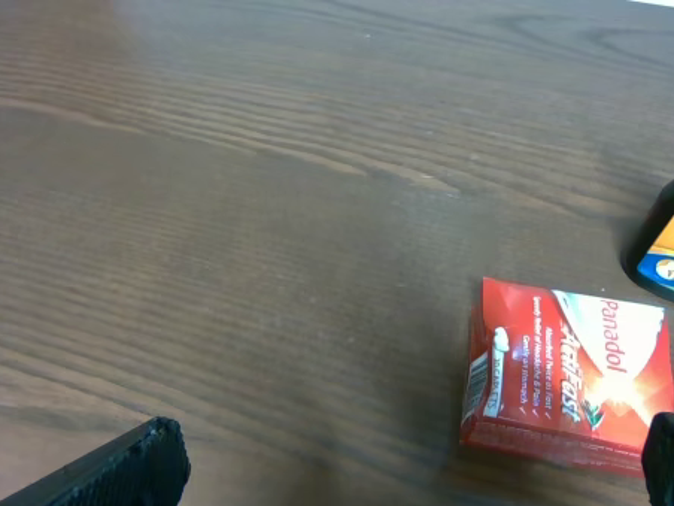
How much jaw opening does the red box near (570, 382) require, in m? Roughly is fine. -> I'd say 0.08 meters.
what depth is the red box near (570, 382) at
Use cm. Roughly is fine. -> The depth is 19 centimeters.
